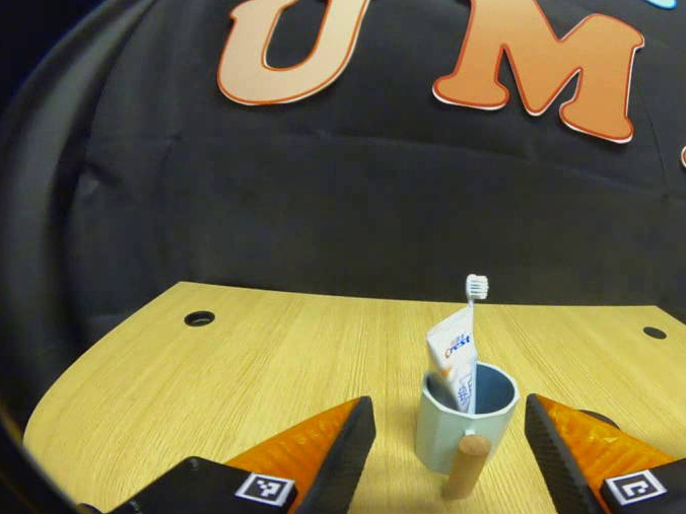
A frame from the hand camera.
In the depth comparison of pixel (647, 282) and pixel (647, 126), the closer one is pixel (647, 126).
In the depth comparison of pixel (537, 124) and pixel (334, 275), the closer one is pixel (537, 124).
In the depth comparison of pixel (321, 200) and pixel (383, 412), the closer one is pixel (383, 412).
